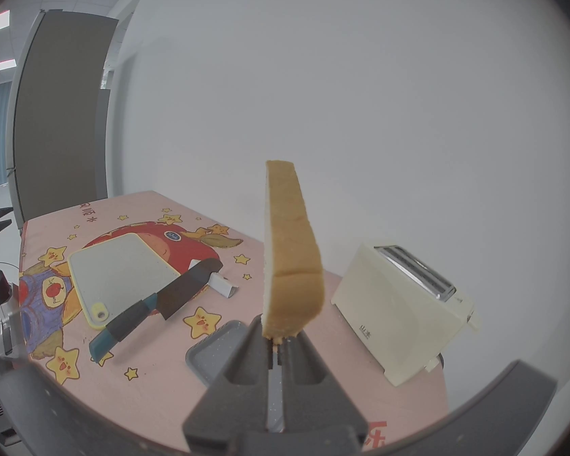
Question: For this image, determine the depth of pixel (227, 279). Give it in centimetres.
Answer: Close to 33.7 cm.

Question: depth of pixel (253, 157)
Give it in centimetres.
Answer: That's 47.3 cm.

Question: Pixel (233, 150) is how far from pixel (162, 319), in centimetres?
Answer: Close to 46.5 cm.

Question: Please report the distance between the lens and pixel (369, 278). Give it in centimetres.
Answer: 28.3 cm, roughly.

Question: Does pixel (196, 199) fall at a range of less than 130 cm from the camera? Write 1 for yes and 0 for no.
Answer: 1

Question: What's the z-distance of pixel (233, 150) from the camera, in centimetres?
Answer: Approximately 49.0 cm.

